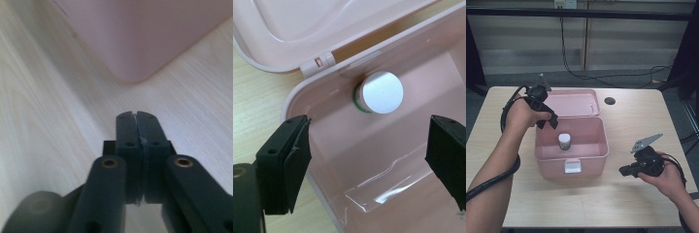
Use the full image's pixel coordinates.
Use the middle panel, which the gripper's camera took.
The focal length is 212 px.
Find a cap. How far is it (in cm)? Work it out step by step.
Location: (380, 91)
Opposite edges: (378, 72), (378, 113)
Size in the image = 113 − 72 = 41 px
Physical size ≈ 3.8 cm
Distance = focal length × physical size ÷ size in the image = 212 × 3.8 ÷ 41 = 19.6 cm
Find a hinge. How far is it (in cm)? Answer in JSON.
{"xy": [318, 61], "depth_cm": 11.7}
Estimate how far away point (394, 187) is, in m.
0.258
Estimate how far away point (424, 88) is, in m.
0.264
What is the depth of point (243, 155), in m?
0.231
